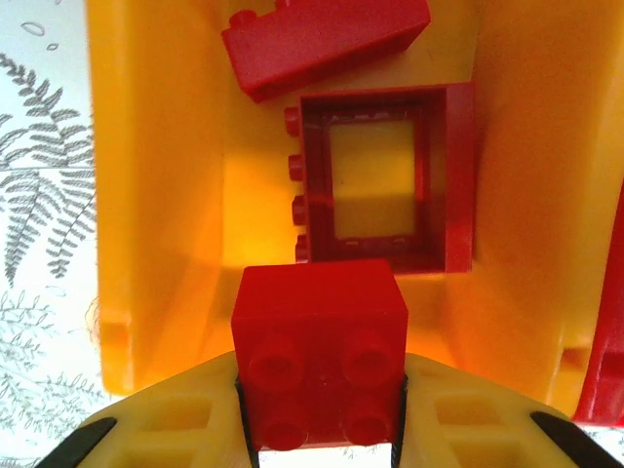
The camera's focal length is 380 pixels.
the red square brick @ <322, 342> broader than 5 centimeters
No.

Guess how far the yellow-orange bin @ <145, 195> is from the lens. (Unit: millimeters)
Approximately 90 millimeters.

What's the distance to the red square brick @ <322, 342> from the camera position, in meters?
Approximately 0.070 meters.

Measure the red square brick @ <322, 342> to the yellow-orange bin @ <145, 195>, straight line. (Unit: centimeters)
Approximately 5.5 centimeters.

